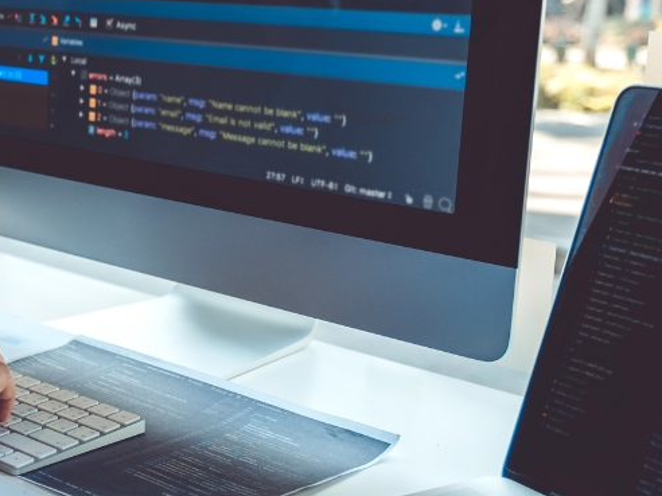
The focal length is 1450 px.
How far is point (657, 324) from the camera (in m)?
0.902
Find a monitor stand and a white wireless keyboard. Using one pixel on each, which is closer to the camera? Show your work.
Monitor stand: pixel (199, 331), depth ≈ 122.9 cm
White wireless keyboard: pixel (46, 429), depth ≈ 100.0 cm
Compare the depths: 100.0 < 122.9
Closer: white wireless keyboard
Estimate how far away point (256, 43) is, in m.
1.045
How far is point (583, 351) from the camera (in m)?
0.931
